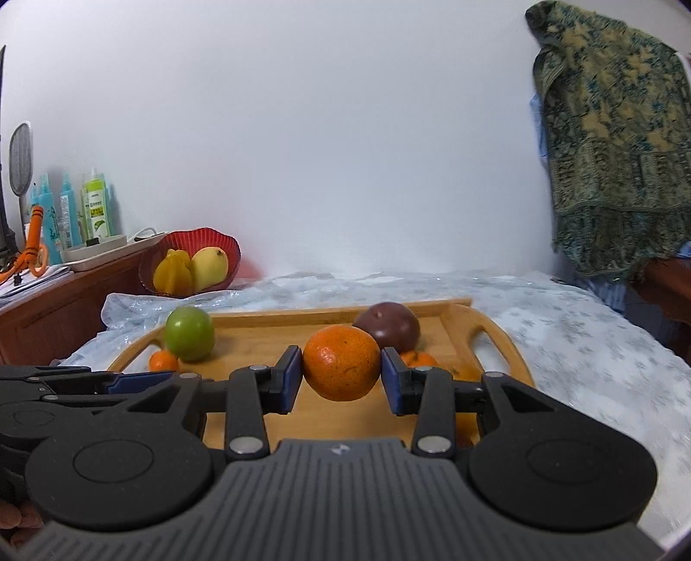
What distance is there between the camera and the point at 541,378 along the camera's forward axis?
0.782 ft

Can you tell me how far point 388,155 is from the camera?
638mm

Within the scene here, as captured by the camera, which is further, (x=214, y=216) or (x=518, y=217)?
(x=214, y=216)

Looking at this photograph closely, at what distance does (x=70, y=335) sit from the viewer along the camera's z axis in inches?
15.29

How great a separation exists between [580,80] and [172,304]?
90.8cm

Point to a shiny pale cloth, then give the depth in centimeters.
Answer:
[583,345], 27.6 centimeters

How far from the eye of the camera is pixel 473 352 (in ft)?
0.906

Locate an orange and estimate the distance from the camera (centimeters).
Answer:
(341, 361), 13.2 centimeters

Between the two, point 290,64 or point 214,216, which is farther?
point 214,216

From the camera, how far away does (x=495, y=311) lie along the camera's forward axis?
0.390 metres

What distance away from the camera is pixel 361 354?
0.445 ft

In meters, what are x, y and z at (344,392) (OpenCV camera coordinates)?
(0.001, 0.049, 0.131)

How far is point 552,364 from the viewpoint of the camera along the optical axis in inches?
9.99

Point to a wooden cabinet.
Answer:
(65,298)

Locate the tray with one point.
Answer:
(270, 419)

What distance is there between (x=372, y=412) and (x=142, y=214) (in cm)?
80.5

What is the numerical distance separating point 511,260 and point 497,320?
14.85 inches

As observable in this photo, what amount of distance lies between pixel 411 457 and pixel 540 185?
74.7 cm

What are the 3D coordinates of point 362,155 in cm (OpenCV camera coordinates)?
(4.2, -25.3, 64.5)

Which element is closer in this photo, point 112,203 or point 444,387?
point 444,387

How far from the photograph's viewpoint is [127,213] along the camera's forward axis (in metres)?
0.741
